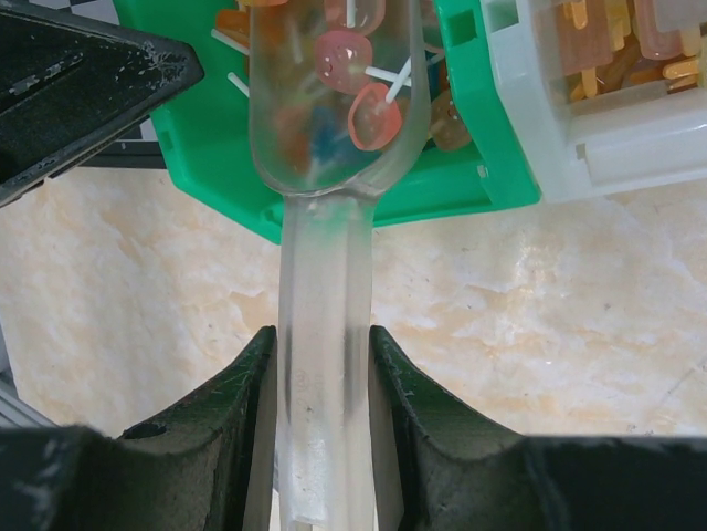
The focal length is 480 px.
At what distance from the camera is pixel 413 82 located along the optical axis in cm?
13.8

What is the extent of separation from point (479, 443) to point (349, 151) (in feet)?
0.301

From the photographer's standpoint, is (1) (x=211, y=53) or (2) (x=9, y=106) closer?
(2) (x=9, y=106)

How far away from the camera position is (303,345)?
130mm

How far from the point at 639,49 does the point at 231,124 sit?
0.146m

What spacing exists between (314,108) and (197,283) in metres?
0.204

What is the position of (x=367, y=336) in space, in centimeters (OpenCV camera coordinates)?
(0.4, 2.0, 13.7)

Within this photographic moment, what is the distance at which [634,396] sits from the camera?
20.6 centimetres

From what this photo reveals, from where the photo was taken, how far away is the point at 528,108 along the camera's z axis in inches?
4.85

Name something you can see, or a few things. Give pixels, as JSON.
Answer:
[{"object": "clear plastic scoop", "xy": [326, 276]}]

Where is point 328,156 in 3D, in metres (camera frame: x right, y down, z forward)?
(-0.007, -0.031, 0.135)

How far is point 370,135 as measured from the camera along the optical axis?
0.441ft

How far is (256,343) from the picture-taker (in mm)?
122

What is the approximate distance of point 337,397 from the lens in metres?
0.127

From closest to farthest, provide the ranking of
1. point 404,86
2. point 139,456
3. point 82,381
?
1. point 139,456
2. point 404,86
3. point 82,381

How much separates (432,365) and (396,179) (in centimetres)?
13.4

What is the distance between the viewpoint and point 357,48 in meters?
0.140

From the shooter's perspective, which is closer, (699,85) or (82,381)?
(699,85)
